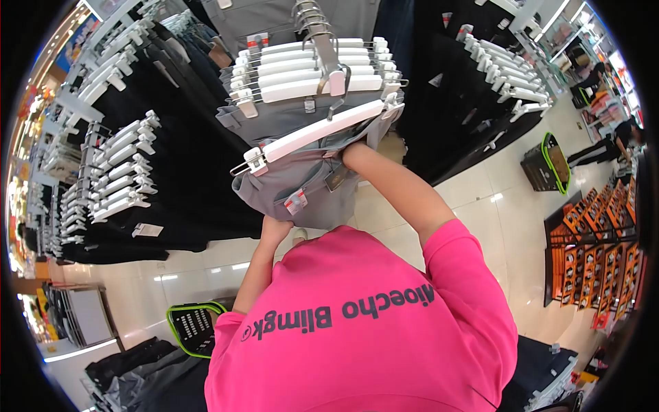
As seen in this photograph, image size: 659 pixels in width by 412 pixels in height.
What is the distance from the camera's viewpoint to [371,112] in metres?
0.306

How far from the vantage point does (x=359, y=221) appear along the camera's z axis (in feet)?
4.554

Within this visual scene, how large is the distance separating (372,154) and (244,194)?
0.803ft

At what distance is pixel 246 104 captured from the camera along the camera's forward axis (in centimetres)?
29.8

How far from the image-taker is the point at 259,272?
0.396m

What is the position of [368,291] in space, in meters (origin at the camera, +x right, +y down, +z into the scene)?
(0.044, 0.104, 0.228)

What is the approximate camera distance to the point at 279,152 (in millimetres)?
270

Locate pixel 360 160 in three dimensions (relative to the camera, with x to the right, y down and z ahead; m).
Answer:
(0.057, -0.081, 0.405)

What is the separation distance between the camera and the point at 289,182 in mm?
380

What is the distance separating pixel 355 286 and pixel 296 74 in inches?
12.67

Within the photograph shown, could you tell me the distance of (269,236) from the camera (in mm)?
441

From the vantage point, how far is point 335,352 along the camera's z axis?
170 mm

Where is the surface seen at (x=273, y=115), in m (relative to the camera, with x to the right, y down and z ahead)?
(-0.105, -0.158, 0.353)

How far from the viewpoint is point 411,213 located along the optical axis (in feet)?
1.084
